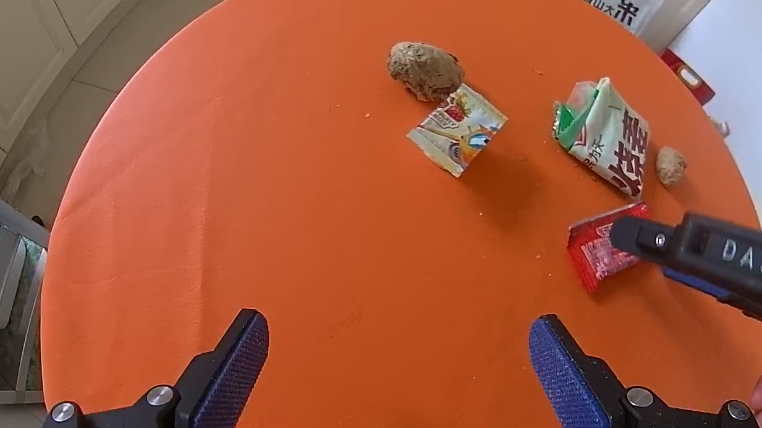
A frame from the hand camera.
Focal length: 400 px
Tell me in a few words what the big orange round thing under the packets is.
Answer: A round table top
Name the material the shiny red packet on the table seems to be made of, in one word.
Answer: Plastic
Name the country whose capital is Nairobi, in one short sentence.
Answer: Nairobi is the capital of Kenya.
What's the camera's distance to the green-and-white packet at (606, 138)?
Answer: 0.258 m
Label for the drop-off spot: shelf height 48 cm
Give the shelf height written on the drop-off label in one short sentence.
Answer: The shelf height is 48 cm.
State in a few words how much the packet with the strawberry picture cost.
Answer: Can't tell from the photo
Tell me how far into the scene the small colourful wrapper at (458, 138) sits, measured from the camera.
Answer: 0.220 m
